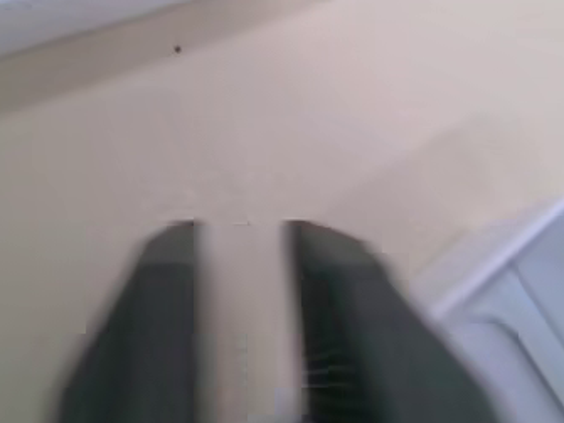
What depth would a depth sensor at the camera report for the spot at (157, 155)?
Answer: 0.130 m
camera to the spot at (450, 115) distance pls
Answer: 0.169 m
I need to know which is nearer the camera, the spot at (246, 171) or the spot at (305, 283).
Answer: The spot at (305, 283)
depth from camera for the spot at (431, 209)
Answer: 0.157 m
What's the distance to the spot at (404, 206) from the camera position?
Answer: 0.154 m
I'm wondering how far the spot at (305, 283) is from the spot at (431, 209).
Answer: 0.081 m
